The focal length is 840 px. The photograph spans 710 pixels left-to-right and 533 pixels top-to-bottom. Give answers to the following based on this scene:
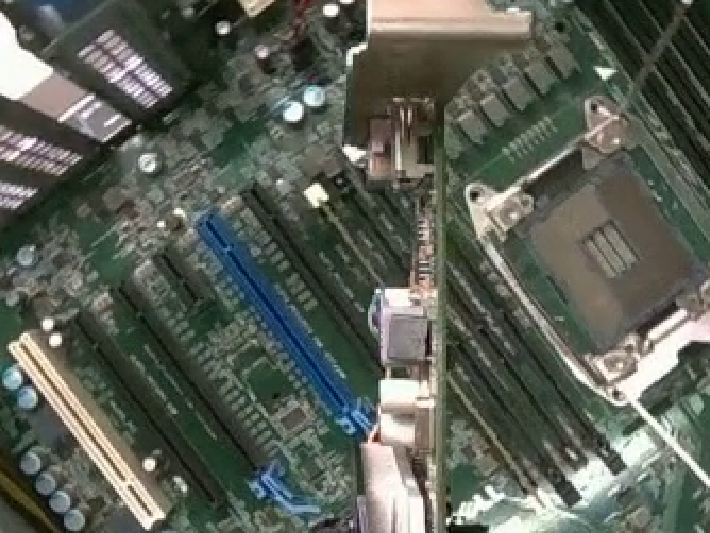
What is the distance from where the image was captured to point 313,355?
31.0cm

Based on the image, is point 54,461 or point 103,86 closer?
point 103,86

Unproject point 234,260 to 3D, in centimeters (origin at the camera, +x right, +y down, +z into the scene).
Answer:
(-4.4, -0.2, 31.0)

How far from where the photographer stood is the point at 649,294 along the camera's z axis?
31.7 cm

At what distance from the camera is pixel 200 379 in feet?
1.03

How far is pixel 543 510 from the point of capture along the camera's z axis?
1.046 ft

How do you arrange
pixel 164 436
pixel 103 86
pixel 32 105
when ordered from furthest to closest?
1. pixel 164 436
2. pixel 103 86
3. pixel 32 105

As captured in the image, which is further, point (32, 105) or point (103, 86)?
point (103, 86)

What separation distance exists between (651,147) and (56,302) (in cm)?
23.3

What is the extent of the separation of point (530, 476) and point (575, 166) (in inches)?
4.69

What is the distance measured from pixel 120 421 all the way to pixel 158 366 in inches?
1.03

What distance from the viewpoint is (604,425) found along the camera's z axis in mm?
319

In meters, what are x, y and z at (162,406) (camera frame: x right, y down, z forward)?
(-0.074, 0.054, 0.318)

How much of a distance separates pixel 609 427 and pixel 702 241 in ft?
0.26

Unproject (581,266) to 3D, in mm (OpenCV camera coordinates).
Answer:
(85, 0, 317)

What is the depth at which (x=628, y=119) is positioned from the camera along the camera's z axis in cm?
31.6

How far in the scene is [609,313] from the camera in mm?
317

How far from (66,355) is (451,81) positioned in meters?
0.23

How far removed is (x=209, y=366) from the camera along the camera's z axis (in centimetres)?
31.8

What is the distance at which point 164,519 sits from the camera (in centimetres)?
31.6

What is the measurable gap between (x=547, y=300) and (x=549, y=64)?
8.8cm

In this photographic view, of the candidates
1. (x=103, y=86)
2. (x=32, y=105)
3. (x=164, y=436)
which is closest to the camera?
(x=32, y=105)

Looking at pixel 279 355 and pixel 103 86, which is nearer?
pixel 103 86
